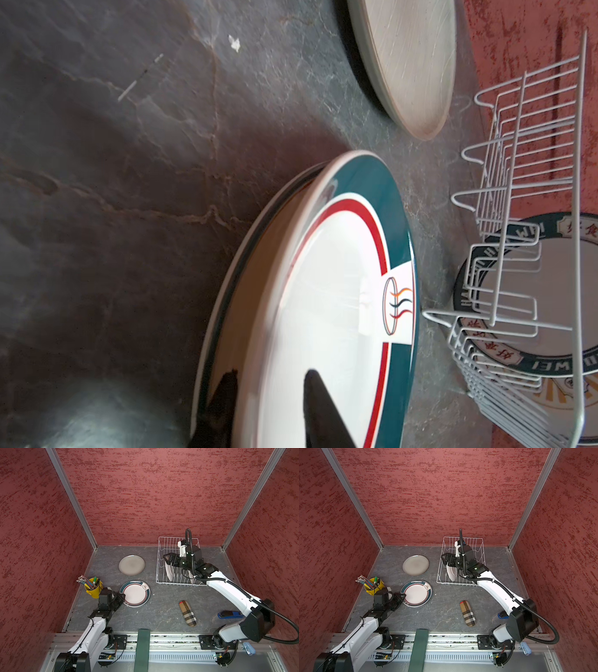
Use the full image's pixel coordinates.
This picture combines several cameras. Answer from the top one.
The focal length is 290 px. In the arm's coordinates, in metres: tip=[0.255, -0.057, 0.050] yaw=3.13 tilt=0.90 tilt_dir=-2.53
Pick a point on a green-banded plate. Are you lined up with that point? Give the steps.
Green-banded plate: pixel (331, 323)
Where the gripper would land if it went straight down: (203, 348)
Gap right in the picture ≈ 0.076 m
Gap up in the picture ≈ -0.005 m, ignoring height (the point only appears above the landing spot because of the viewpoint)
Picture right, in the arm's axes = (cos(yaw), sin(yaw)) = (cos(3.13), sin(3.13)) = (-1.000, 0.012)
Picture up, in the arm's axes = (-sin(yaw), cos(yaw)) = (-0.012, -1.000)
Move = gap right × picture right + gap up × picture up = 0.076 × (-1.000, 0.012) + (-0.005) × (-0.012, -1.000) = (-0.076, 0.006) m
Target = tip + move = (0.255, -0.057) + (-0.076, 0.006) = (0.179, -0.051) m
Length of the move = √((-0.076)² + 0.006²) = 0.076 m
Lined up (within 0.02 m)? 0.076 ≥ 0.02, so no
